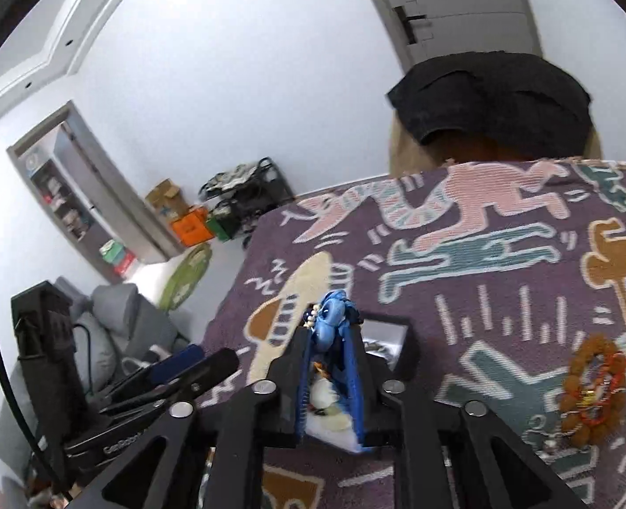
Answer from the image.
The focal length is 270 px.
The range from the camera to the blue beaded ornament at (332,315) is 4.7 in.
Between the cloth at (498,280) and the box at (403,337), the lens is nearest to the box.
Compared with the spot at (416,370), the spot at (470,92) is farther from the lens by 7.6 in.
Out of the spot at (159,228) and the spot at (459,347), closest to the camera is the spot at (459,347).
